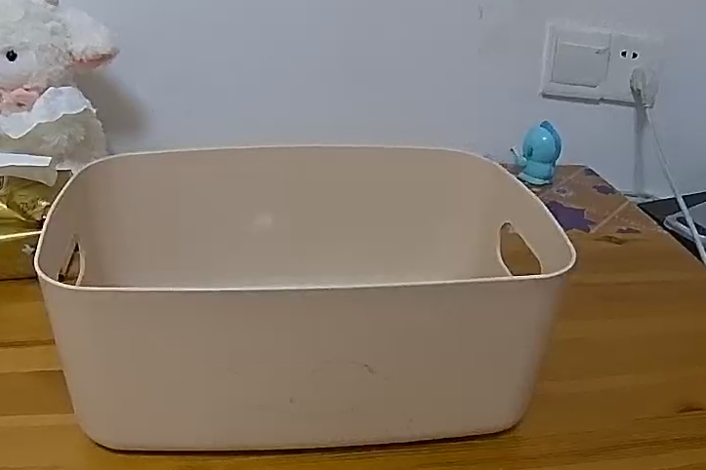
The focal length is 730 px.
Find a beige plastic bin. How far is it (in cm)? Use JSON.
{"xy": [288, 296], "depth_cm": 33.8}
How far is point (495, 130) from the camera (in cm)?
82.3
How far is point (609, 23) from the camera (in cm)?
75.7
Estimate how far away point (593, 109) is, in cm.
81.8
